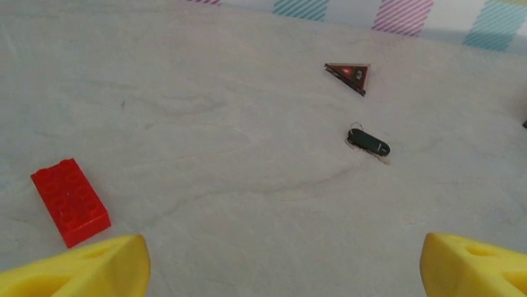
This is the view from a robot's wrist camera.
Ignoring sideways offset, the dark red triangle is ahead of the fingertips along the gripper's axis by 38.0 centimetres.
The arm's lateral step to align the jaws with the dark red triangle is 8.9 centimetres right.
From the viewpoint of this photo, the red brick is 25.5 centimetres away.
